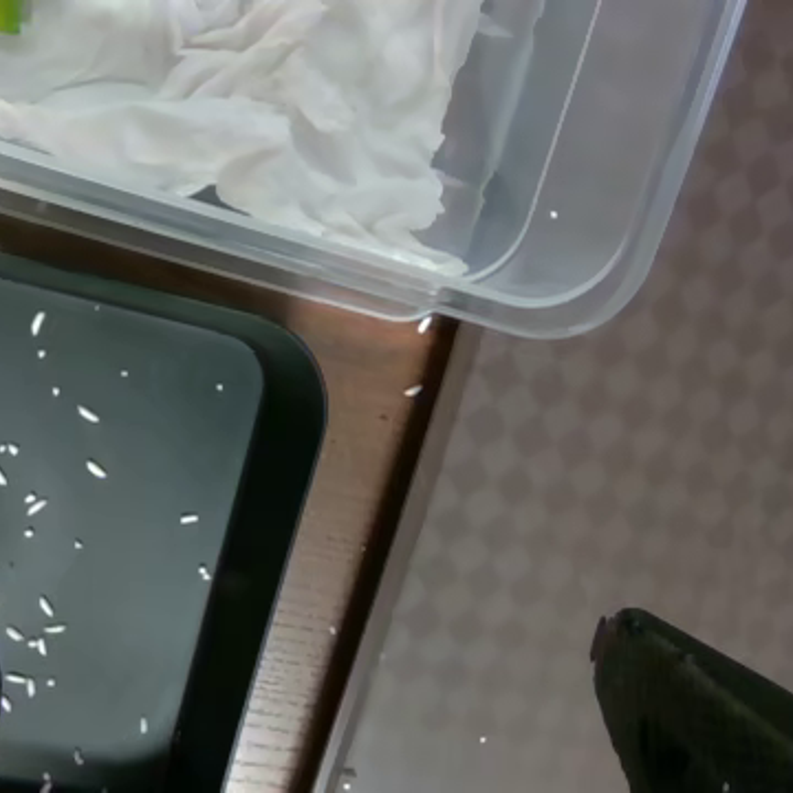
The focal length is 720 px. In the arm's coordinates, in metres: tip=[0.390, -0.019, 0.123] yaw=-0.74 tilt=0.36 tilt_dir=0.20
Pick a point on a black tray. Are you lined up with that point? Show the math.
Black tray: at (153, 507)
Going straight down, the gripper lands at: (197, 438)
Error right in the picture ~ -0.014 m
Error up in the picture ~ -0.022 m
Picture right, in the arm's axes = (cos(yaw), sin(yaw)) = (cos(-0.74), sin(-0.74)) = (0.738, -0.674)
Picture up, in the arm's axes = (-sin(yaw), cos(yaw)) = (0.674, 0.738)
Move = error right * picture right + error up * picture up = -0.014 * (0.738, -0.674) + (-0.022) * (0.674, 0.738) = (-0.025, -0.007) m
New position = tip + move = (0.390, -0.019) + (-0.025, -0.007) = (0.365, -0.026) m
Length of the move = sqrt((-0.025)**2 + (-0.007)**2) = 0.026 m
Lined up (within 0.02 m)? 0.026 >= 0.02, so no
